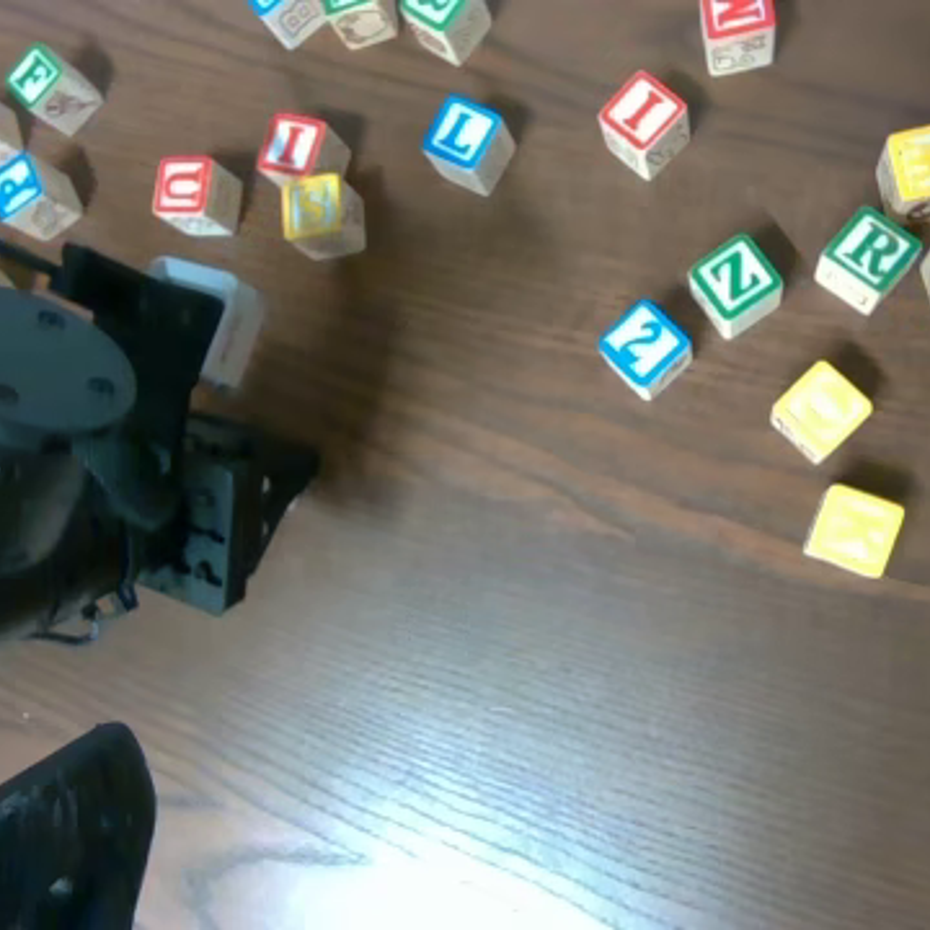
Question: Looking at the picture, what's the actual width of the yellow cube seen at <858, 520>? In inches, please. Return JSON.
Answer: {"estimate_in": 1.2}

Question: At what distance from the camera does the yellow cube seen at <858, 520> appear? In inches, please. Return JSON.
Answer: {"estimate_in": 13.3}

